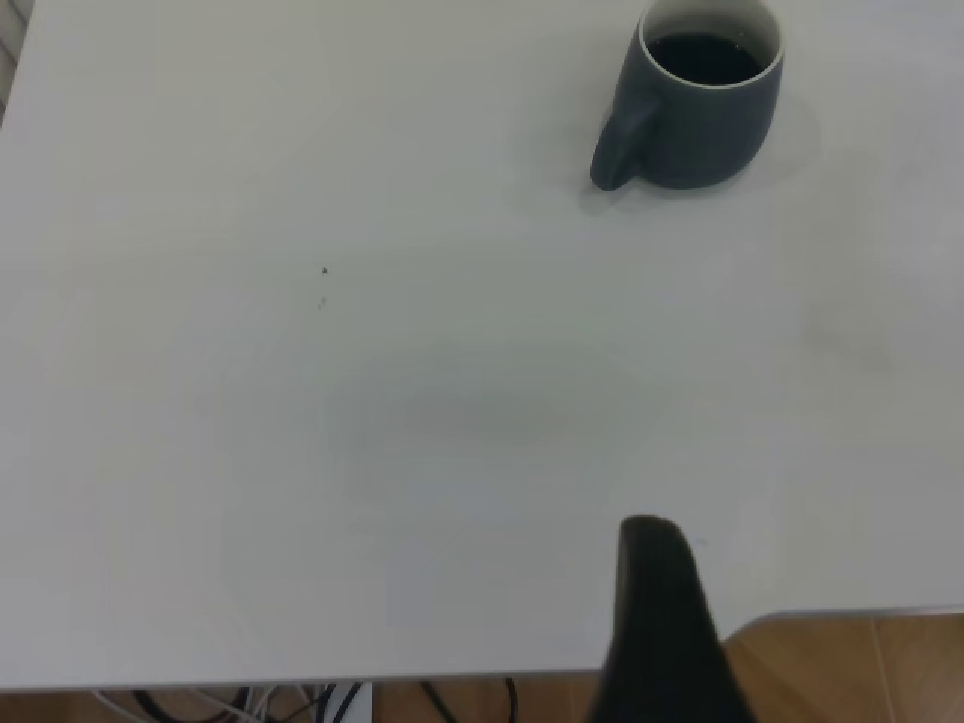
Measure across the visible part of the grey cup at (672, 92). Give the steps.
True size ~ 9.4 cm
Edge pixels: (619, 75), (771, 124)
Size in pixels = sqrt((771 - 619)**2 + (124 - 75)**2) = 160 px
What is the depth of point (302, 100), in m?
0.604
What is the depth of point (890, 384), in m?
0.505
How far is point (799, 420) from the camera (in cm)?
49.7
